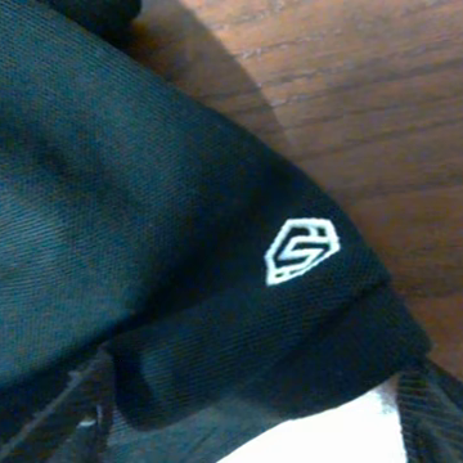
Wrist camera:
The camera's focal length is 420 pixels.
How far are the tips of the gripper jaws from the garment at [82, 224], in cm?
5.4 cm
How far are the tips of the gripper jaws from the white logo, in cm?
3.4 cm
